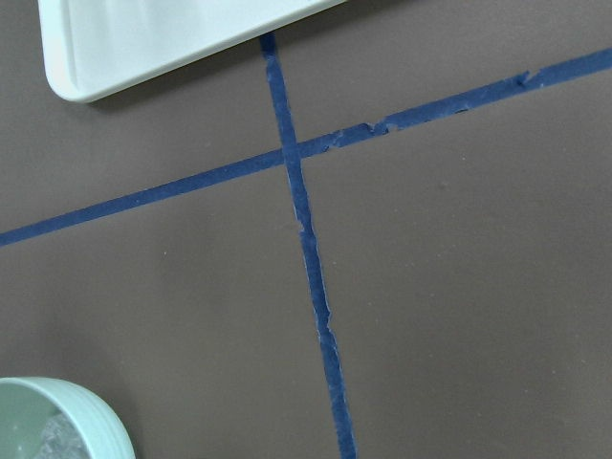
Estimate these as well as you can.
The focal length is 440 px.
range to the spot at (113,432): 0.260 m
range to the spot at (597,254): 0.213 m
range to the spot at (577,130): 0.219 m
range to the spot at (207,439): 0.275 m
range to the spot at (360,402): 0.245 m
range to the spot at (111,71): 0.316 m
